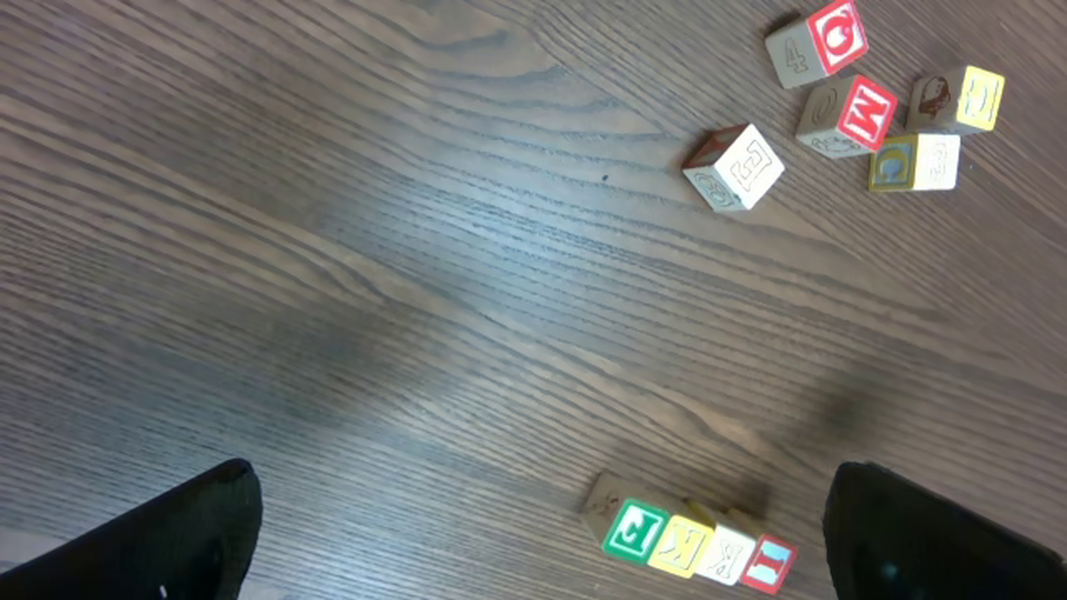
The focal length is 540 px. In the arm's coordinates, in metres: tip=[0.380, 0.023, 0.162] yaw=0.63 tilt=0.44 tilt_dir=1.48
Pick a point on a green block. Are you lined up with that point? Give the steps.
Green block: at (639, 525)
Where the gripper would land: (426, 327)
Offset right in the image ≈ 0.100 m
Offset up in the image ≈ -0.100 m
Image right, in the arm's axes = (cos(yaw), sin(yaw)) = (cos(0.63), sin(0.63)) = (0.808, 0.589)
Image up, in the arm's axes = (-sin(yaw), cos(yaw)) = (-0.589, 0.808)
Move = offset right * image right + offset up * image up = 0.100 * (0.808, 0.589) + (-0.100) * (-0.589, 0.808) = (0.140, -0.022) m
Target = tip + move = (0.380, 0.023) + (0.140, -0.022) = (0.520, 0.001) m
Length of the move = sqrt(0.140^2 + (-0.022)^2) = 0.142 m
Lined up (within 0.02 m)? 0.142 >= 0.02, so no
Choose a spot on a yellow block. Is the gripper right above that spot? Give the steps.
Yellow block: at (679, 550)
Where the gripper would land: (426, 327)
Offset right in the image ≈ 0.124 m
Offset up in the image ≈ -0.119 m
Image right, in the arm's axes = (cos(yaw), sin(yaw)) = (cos(0.63), sin(0.63)) = (0.808, 0.589)
Image up, in the arm's axes = (-sin(yaw), cos(yaw)) = (-0.589, 0.808)
Move = offset right * image right + offset up * image up = 0.124 * (0.808, 0.589) + (-0.119) * (-0.589, 0.808) = (0.170, -0.023) m
Target = tip + move = (0.380, 0.023) + (0.170, -0.023) = (0.550, 0.000) m
Length of the move = sqrt(0.170^2 + (-0.023)^2) = 0.172 m
Lined up (within 0.02 m)? 0.172 >= 0.02, so no
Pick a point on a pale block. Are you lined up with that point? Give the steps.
Pale block: at (846, 119)
Where the gripper would land: (426, 327)
Offset right in the image ≈ 0.207 m
Offset up in the image ≈ 0.104 m
Image right, in the arm's axes = (cos(yaw), sin(yaw)) = (cos(0.63), sin(0.63)) = (0.808, 0.589)
Image up, in the arm's axes = (-sin(yaw), cos(yaw)) = (-0.589, 0.808)
Move = offset right * image right + offset up * image up = 0.207 * (0.808, 0.589) + 0.104 * (-0.589, 0.808) = (0.106, 0.206) m
Target = tip + move = (0.380, 0.023) + (0.106, 0.206) = (0.486, 0.229) m
Length of the move = sqrt(0.106^2 + 0.206^2) = 0.232 m
Lined up (within 0.02 m)? 0.232 >= 0.02, so no
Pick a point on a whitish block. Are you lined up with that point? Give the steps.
Whitish block: at (736, 167)
Where the gripper would land: (426, 327)
Offset right in the image ≈ 0.144 m
Offset up in the image ≈ 0.077 m
Image right, in the arm's axes = (cos(yaw), sin(yaw)) = (cos(0.63), sin(0.63)) = (0.808, 0.589)
Image up, in the arm's axes = (-sin(yaw), cos(yaw)) = (-0.589, 0.808)
Move = offset right * image right + offset up * image up = 0.144 * (0.808, 0.589) + 0.077 * (-0.589, 0.808) = (0.071, 0.147) m
Target = tip + move = (0.380, 0.023) + (0.071, 0.147) = (0.451, 0.170) m
Length of the move = sqrt(0.071^2 + 0.147^2) = 0.163 m
Lined up (within 0.02 m)? 0.163 >= 0.02, so no
